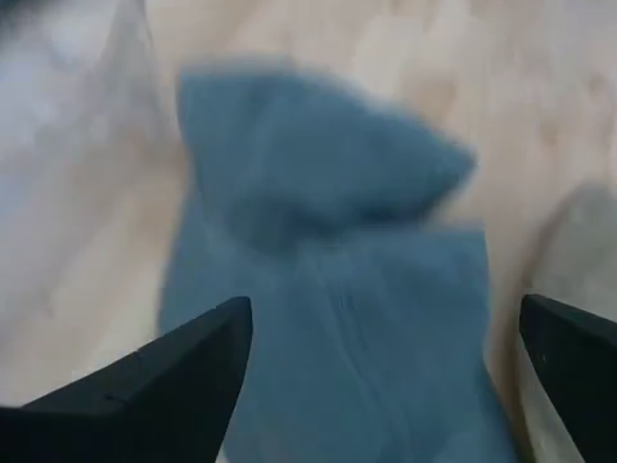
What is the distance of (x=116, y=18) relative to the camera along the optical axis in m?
0.345

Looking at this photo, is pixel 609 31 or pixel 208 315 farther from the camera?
pixel 609 31

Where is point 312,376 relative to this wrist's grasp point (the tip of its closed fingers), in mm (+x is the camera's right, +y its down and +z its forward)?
(-16, 65, 137)

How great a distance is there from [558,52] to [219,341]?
42.8cm

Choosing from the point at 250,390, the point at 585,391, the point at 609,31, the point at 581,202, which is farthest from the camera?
the point at 609,31

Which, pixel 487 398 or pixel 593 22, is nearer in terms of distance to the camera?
pixel 487 398

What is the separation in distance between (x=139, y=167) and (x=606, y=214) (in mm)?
347

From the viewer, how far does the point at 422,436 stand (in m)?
0.235

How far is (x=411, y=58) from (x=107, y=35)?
247 millimetres

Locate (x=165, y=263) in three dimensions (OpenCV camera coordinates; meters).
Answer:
(-0.089, 0.020, 0.269)

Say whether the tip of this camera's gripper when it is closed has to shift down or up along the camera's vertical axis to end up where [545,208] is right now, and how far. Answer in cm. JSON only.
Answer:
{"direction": "up", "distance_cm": 3.7}

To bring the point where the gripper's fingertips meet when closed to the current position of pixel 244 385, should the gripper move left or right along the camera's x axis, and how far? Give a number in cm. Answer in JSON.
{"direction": "left", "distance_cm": 5.5}

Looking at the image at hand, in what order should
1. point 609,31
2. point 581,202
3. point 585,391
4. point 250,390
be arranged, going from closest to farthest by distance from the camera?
point 585,391 < point 250,390 < point 581,202 < point 609,31

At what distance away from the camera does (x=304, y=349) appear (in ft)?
0.824

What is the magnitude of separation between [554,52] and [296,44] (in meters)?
0.243

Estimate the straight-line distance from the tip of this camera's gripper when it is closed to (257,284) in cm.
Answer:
16.5

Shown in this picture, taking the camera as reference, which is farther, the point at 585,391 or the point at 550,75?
the point at 550,75

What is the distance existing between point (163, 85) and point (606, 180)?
1.176 ft

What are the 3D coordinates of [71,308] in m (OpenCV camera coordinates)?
(-0.138, 0.045, 0.254)

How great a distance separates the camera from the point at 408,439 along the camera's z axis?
0.766 ft

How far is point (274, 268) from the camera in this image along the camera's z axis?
269 millimetres

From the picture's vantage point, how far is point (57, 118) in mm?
305

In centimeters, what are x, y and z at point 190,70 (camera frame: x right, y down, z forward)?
(-9.0, -12.5, 33.1)

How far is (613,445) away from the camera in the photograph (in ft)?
0.230

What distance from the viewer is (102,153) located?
29.7 cm

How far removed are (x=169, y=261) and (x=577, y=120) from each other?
0.350m

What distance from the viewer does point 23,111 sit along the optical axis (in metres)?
0.305
